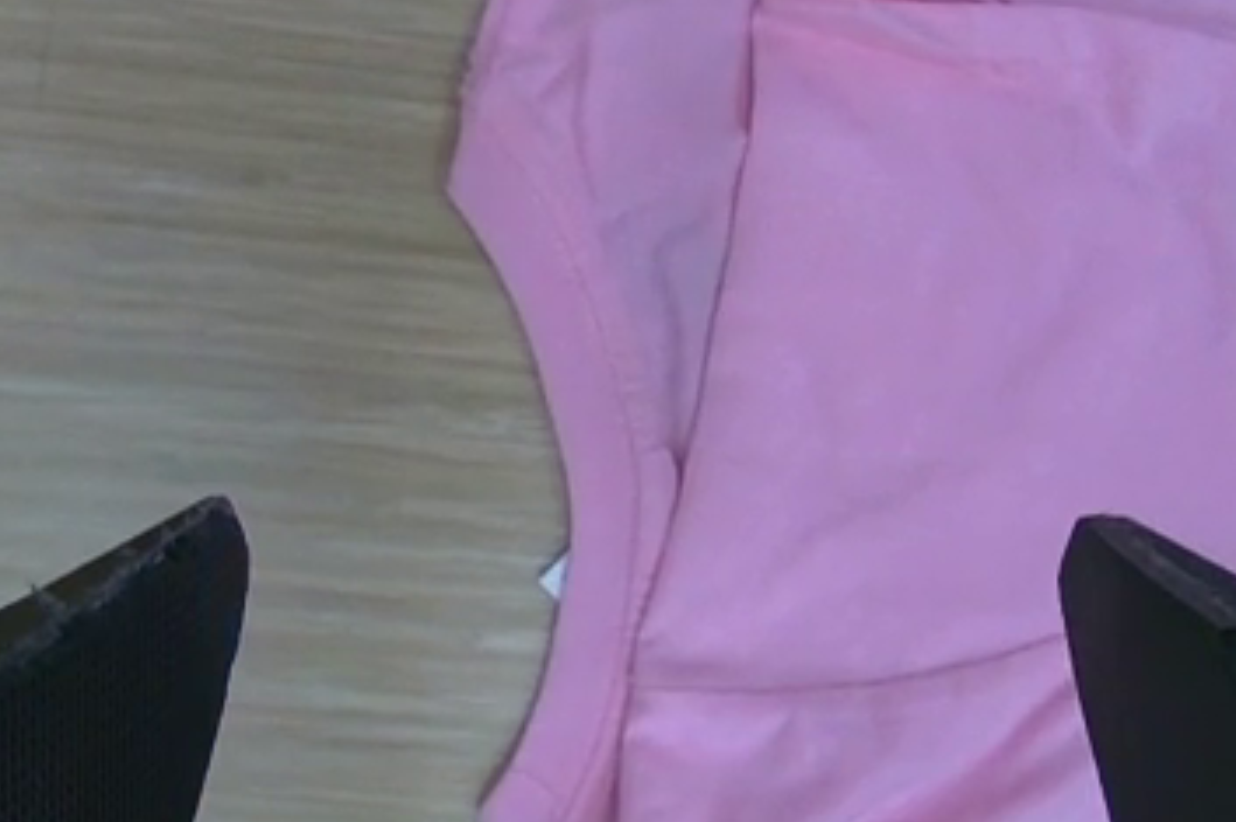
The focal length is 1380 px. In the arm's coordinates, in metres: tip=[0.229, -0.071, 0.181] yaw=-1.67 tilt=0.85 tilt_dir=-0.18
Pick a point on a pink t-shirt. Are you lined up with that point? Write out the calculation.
Pink t-shirt: pixel (1125, 33)
Spot straight below the gripper: (602, 429)
Error right in the image: about 0.125 m
Error up in the image: about 0.095 m
Image right, in the arm's axes = (cos(yaw), sin(yaw)) = (cos(-1.67), sin(-1.67)) = (-0.099, -0.995)
Image up, in the arm's axes = (-sin(yaw), cos(yaw)) = (0.995, -0.099)
Move = error right * image right + error up * image up = 0.125 * (-0.099, -0.995) + 0.095 * (0.995, -0.099) = (0.082, -0.134) m
New position = tip + move = (0.229, -0.071) + (0.082, -0.134) = (0.311, -0.205) m
Length of the move = sqrt(0.082^2 + (-0.134)^2) = 0.157 m
Lined up (within 0.02 m)? 0.157 >= 0.02, so no
